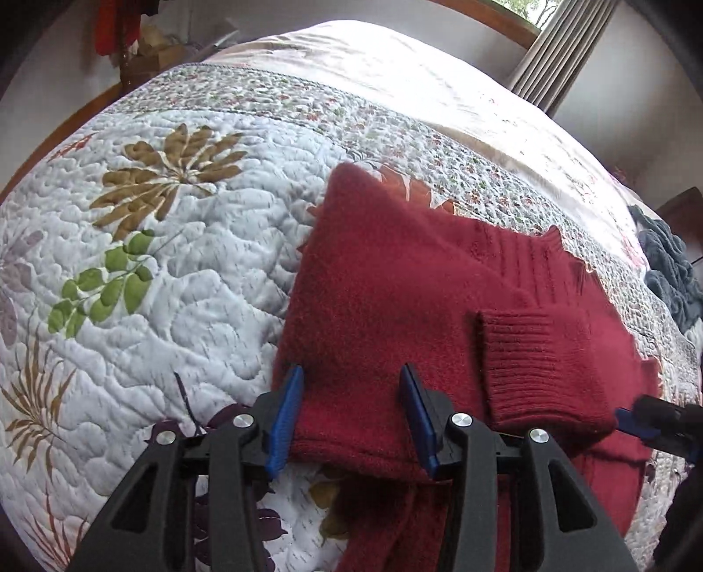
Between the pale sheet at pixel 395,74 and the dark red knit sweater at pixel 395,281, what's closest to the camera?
The dark red knit sweater.

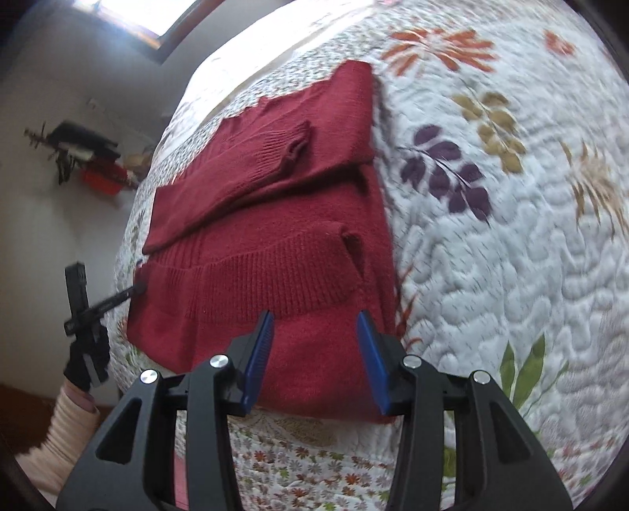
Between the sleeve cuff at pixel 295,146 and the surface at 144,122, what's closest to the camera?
The sleeve cuff at pixel 295,146.

